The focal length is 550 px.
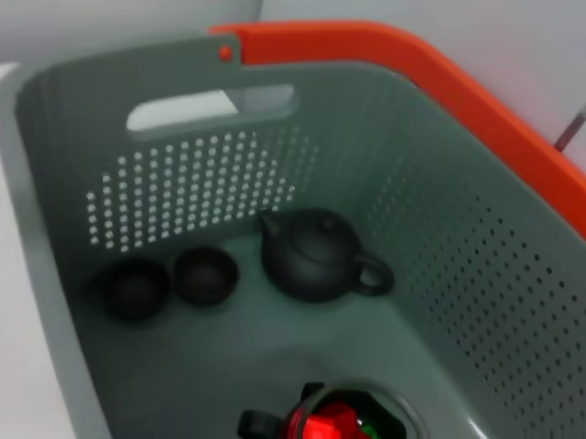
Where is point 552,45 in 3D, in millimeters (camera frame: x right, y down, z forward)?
(142, -99, 313)

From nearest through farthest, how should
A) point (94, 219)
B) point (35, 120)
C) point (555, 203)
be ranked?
point (35, 120)
point (555, 203)
point (94, 219)

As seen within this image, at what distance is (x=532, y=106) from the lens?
326 millimetres

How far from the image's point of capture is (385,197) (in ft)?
1.375

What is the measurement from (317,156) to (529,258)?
0.164 m

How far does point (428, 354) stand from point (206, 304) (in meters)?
0.172

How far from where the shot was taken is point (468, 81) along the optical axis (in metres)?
0.335

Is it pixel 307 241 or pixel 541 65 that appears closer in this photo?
pixel 541 65

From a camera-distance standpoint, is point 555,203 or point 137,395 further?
point 137,395

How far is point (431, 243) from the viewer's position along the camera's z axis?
1.284 ft

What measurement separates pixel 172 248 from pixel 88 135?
0.133 meters

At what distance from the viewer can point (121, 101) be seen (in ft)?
0.983

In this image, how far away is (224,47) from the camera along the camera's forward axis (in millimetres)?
313

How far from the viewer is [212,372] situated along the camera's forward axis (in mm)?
378

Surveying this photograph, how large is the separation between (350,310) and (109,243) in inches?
7.33

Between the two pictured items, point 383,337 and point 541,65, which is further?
point 383,337

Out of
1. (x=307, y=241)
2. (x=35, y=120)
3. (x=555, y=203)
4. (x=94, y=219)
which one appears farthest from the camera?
(x=307, y=241)

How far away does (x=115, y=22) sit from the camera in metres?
0.609

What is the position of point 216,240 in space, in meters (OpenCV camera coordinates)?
(-0.065, 0.014, 0.437)

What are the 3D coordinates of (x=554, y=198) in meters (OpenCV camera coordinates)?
(0.140, -0.013, 0.307)

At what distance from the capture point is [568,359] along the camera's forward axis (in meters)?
0.323

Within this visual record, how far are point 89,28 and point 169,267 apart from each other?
1.085 ft

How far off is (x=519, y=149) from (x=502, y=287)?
89 mm
